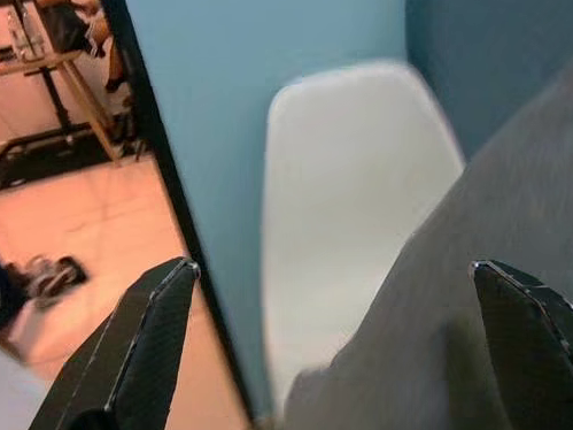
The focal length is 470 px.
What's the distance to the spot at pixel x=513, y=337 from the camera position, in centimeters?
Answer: 9.0cm
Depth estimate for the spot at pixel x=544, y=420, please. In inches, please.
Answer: 3.1in
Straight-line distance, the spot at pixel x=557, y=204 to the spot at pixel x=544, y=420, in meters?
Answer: 0.065m
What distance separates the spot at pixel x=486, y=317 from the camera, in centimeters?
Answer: 10.3cm
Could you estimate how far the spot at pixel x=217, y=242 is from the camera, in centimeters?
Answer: 79.4cm
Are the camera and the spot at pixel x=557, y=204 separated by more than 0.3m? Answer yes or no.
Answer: no
